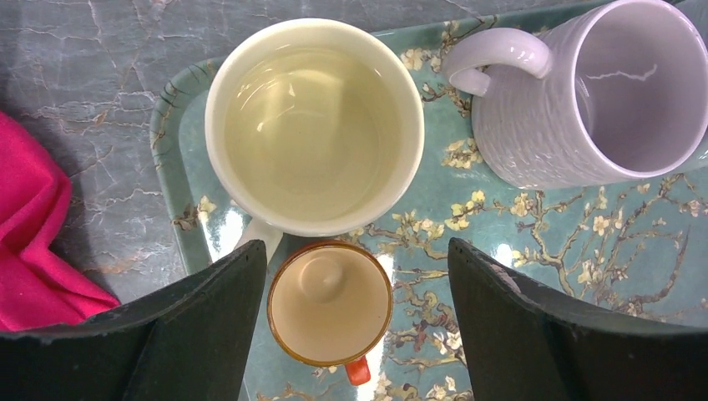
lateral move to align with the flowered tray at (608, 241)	right: 20.0 cm
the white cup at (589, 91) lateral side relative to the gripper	right
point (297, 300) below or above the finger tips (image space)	below
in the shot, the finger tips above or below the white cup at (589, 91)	below
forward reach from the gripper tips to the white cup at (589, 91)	13.9 cm
